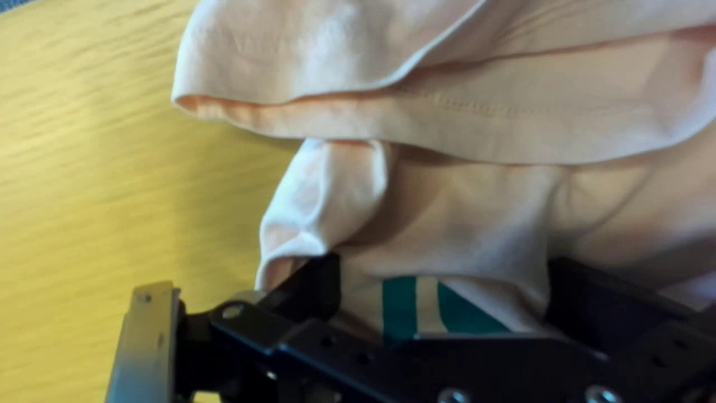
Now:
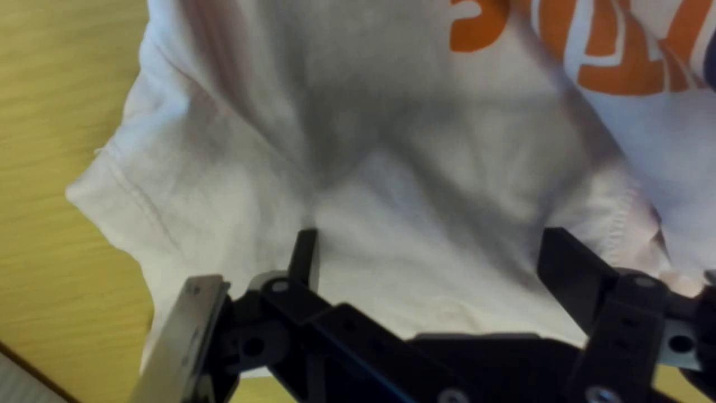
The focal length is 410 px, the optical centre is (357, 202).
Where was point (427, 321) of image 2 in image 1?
out of view
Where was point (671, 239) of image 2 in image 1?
out of view
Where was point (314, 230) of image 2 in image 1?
moved
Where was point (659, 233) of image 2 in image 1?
out of view
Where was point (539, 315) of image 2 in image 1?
out of view
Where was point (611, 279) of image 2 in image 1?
on the gripper
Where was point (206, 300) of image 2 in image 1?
on the gripper
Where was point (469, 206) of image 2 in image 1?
out of view
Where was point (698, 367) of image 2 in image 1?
on the gripper
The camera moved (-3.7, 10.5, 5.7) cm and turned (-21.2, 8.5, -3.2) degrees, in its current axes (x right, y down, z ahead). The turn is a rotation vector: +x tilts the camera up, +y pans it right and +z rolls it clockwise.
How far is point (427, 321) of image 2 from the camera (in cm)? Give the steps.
Match in image 1: out of view, so can't triangulate
Depth by eye ~ 18.2 cm
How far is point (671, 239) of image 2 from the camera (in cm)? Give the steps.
Match in image 1: out of view, so can't triangulate
Depth by eye ~ 15.7 cm
